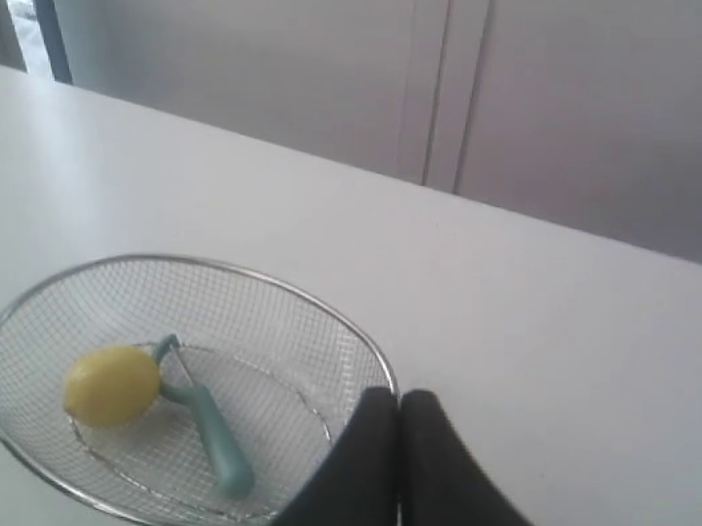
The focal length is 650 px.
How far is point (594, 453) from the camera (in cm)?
52.5
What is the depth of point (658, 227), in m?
1.20
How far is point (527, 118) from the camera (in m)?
1.16
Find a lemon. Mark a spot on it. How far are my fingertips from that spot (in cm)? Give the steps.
Where the fingertips would meet: pixel (404, 449), depth ≈ 12.0 cm
Lemon: pixel (112, 384), depth ≈ 47.3 cm
Ahead = object depth - fingertip depth = 47.3 - 12.0 = 35.3 cm
Right of the fingertips ≈ -20.5 cm
Down from the fingertips ≈ 5.2 cm
Distance = √(ahead² + right² + down²) = √(35.3² + (-20.5)² + 5.2²) = 41.2 cm
